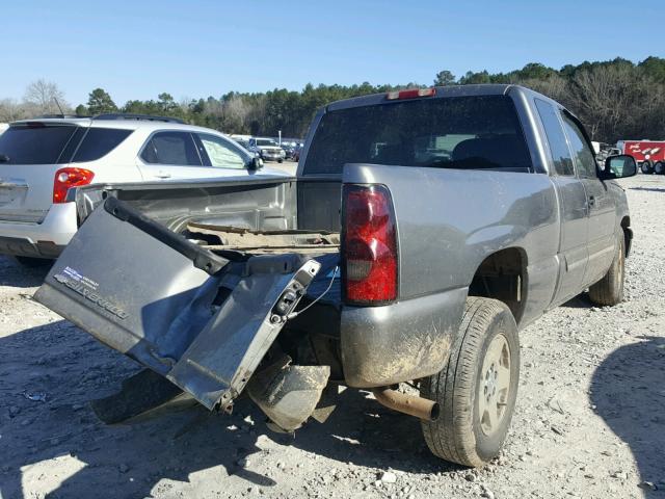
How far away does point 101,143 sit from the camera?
666 centimetres

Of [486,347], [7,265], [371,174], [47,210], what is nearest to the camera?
[371,174]

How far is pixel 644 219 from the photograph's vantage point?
47.0ft

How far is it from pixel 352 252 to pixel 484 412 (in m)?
1.26

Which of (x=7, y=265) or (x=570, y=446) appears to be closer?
(x=570, y=446)

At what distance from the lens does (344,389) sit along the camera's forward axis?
4137 millimetres

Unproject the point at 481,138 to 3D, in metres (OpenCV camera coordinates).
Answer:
(0.98, -0.73, 3.95)

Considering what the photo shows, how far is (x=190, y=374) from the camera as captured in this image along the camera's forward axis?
2.29 m

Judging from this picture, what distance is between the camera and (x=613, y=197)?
5375 millimetres

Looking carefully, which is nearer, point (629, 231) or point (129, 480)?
point (129, 480)

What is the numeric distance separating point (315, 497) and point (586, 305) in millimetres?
4491

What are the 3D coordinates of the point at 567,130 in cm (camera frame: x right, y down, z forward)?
(183, -93, 468)

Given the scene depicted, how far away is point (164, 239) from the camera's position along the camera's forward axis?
267 centimetres

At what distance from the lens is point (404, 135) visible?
425 centimetres

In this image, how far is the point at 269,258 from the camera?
2.39 metres

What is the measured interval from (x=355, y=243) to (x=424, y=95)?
2.22 metres

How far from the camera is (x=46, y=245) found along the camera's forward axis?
6.20m

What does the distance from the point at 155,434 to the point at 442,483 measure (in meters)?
1.66

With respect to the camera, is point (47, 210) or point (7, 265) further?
point (7, 265)

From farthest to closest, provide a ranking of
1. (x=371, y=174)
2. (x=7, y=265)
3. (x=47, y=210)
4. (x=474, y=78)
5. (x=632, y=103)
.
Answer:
(x=474, y=78) → (x=632, y=103) → (x=7, y=265) → (x=47, y=210) → (x=371, y=174)

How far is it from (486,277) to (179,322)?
1.92m

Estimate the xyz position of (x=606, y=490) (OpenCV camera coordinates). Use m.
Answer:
(1.33, 1.17, 2.93)

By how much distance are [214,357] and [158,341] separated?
14.7 inches
